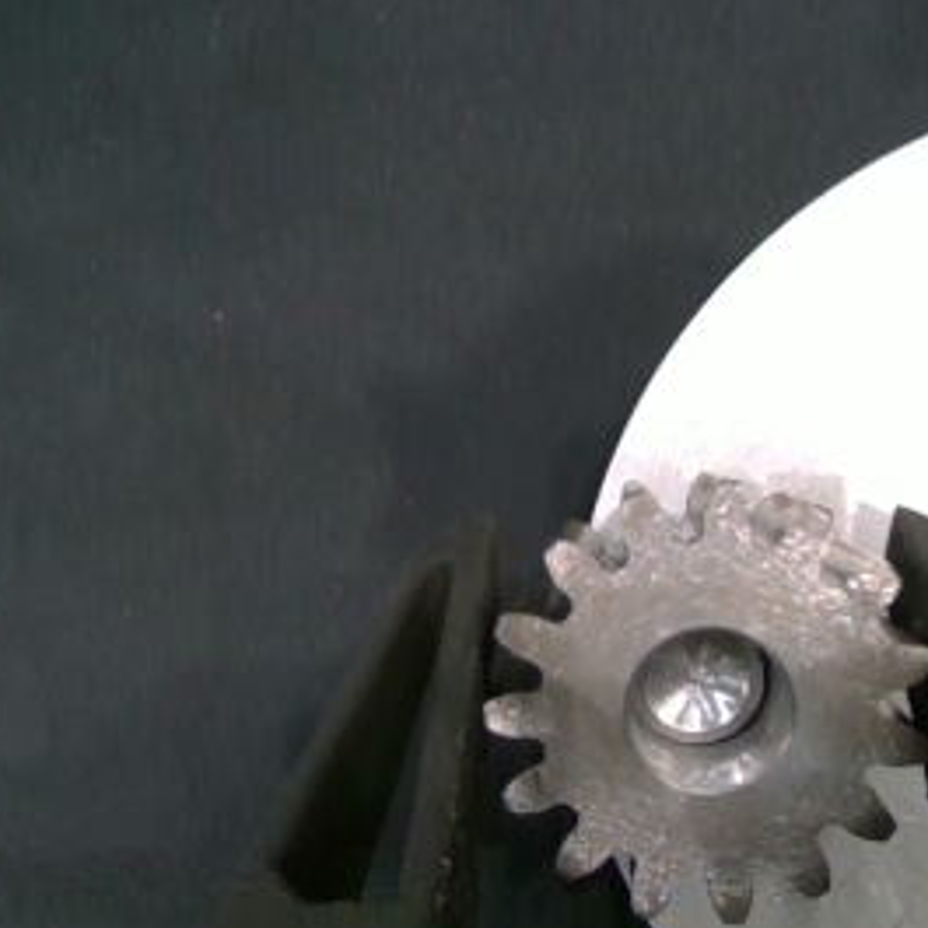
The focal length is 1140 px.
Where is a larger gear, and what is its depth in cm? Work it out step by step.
Pixel: (726, 667)
Opposite edges: (687, 878), (732, 481)
Size in pixels = √((732 − 687)² + (878 − 481)²) = 400 px
True size ≈ 3.7 cm
Depth = focal length × true size / size in pixels = 1140 × 3.7 / 400 = 10.5 cm
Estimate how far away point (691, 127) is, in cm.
14.6
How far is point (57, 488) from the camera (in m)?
0.162
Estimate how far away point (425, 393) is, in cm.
15.5
